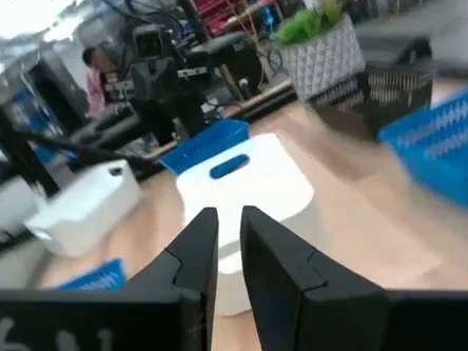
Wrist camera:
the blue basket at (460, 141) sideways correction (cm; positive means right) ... 27.0
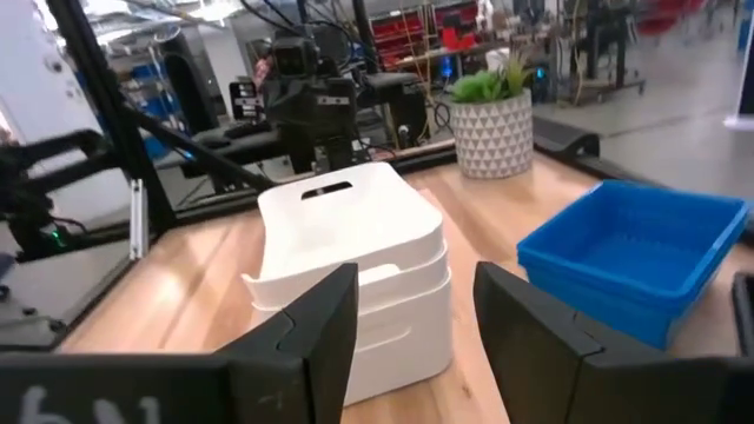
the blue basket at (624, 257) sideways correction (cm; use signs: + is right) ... 23.0
